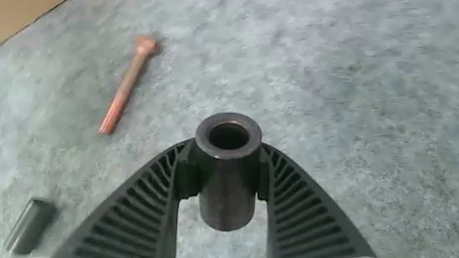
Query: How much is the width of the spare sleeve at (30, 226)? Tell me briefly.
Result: Maybe 1.8 cm.
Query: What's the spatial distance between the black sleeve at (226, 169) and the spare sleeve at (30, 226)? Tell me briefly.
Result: About 20.3 cm.
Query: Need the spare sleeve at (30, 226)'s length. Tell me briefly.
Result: I'd guess 4.3 cm.
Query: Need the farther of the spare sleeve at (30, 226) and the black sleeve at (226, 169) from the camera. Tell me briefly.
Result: The spare sleeve is deeper.
